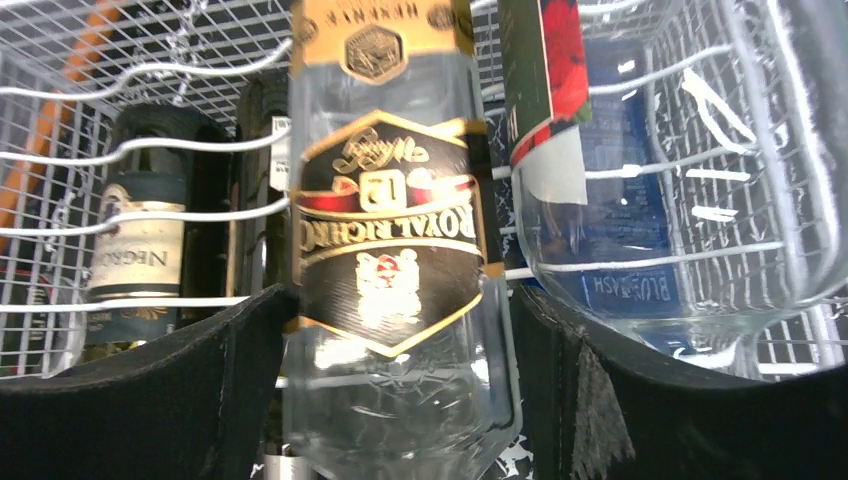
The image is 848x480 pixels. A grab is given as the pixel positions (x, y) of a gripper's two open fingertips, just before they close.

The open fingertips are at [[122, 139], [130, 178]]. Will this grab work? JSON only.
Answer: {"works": true}

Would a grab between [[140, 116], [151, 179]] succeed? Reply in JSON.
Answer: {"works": false, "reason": "blocked"}

